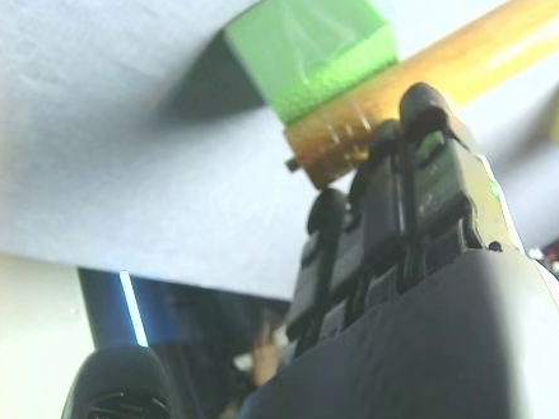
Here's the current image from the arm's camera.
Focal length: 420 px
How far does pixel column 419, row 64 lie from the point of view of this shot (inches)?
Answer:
7.2 inches
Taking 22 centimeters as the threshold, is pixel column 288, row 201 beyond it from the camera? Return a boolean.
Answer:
True
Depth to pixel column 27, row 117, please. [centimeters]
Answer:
22.1 centimeters
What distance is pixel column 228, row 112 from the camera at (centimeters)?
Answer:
26.4 centimeters
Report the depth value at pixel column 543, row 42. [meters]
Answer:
0.177 meters
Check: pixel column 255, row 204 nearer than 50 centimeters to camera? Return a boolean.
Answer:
True
